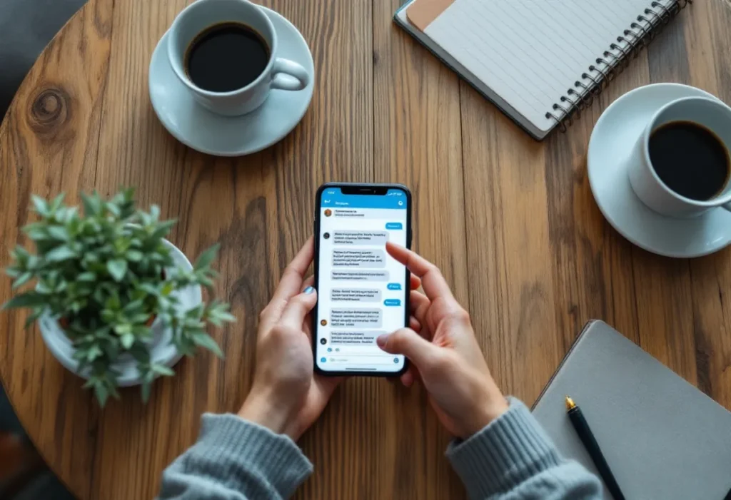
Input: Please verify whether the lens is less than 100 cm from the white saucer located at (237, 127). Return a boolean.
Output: true
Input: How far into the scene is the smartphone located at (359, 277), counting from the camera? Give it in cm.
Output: 77.1 cm
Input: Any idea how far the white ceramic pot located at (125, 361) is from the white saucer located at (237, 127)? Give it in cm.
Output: 23.5 cm
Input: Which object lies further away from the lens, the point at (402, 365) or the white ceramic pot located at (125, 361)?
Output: the point at (402, 365)
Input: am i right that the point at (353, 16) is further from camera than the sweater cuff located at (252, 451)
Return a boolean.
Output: true
